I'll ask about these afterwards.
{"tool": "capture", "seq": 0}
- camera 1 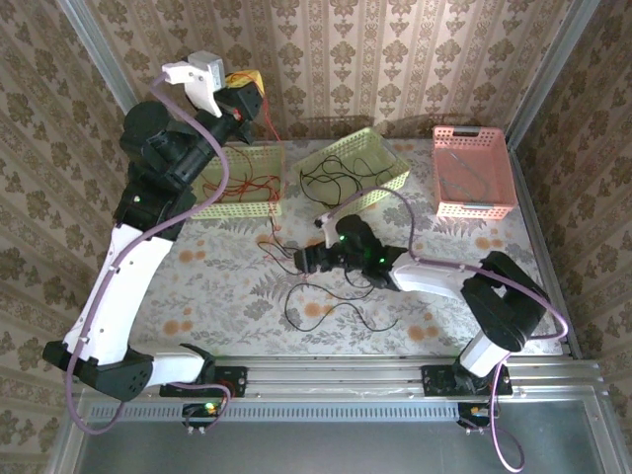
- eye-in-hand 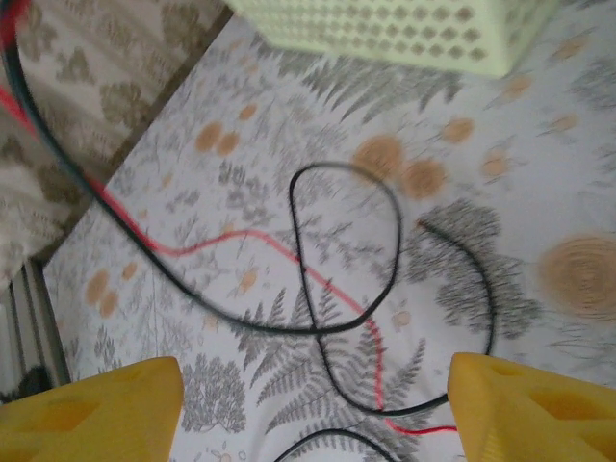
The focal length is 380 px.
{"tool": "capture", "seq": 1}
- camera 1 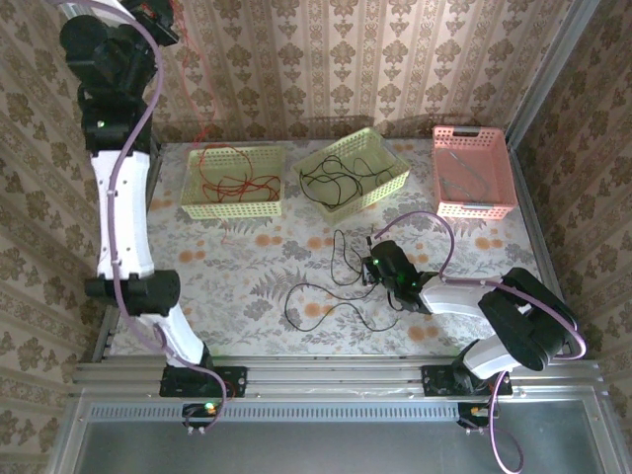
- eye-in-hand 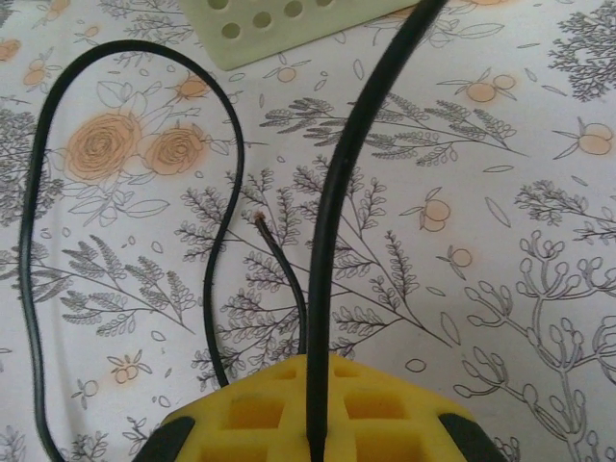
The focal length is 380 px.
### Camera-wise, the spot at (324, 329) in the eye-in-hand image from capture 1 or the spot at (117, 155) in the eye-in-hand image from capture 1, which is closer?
The spot at (324, 329) in the eye-in-hand image from capture 1.

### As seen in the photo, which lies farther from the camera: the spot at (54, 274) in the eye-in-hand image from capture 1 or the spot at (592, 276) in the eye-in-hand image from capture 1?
The spot at (54, 274) in the eye-in-hand image from capture 1.

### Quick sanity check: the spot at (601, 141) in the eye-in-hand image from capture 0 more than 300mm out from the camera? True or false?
False.

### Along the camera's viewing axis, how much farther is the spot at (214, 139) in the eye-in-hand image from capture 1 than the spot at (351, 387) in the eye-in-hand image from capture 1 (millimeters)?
102mm.

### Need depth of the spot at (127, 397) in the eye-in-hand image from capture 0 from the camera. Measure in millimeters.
70mm.

